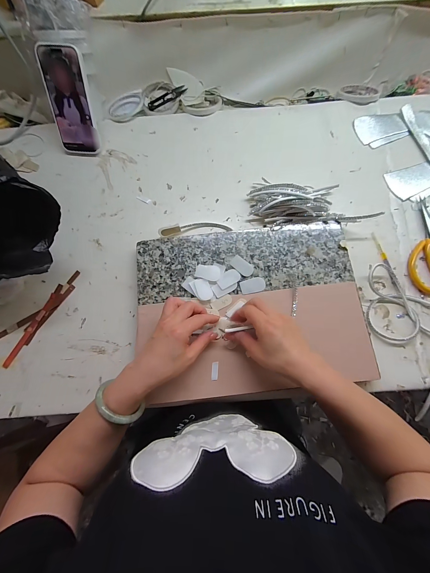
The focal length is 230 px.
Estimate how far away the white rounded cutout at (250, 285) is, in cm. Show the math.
Endpoints: (240, 288), (265, 282)
Physical size ≈ 4.5 cm
Apparent size = √((265 − 240)² + (288 − 282)²) = 26 px
Depth = focal length × physical size / apparent size = 230 × 4.5 / 26 = 39.8 cm
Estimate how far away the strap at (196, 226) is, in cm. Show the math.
Endpoints: (158, 233), (227, 226)
Physical size ≈ 13.4 cm
Apparent size = √((227 − 158)² + (233 − 226)²) = 69 px
Depth = focal length × physical size / apparent size = 230 × 13.4 / 69 = 44.7 cm
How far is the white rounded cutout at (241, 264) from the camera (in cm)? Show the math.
Endpoints: (231, 259), (252, 273)
Physical size ≈ 4.5 cm
Apparent size = √((252 − 231)² + (273 − 259)²) = 25 px
Depth = focal length × physical size / apparent size = 230 × 4.5 / 25 = 41.4 cm
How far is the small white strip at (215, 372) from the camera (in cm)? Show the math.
Endpoints: (215, 361), (214, 380)
Physical size ≈ 3.0 cm
Apparent size = √((215 − 214)² + (380 − 361)²) = 19 px
Depth = focal length × physical size / apparent size = 230 × 3.0 / 19 = 36.3 cm
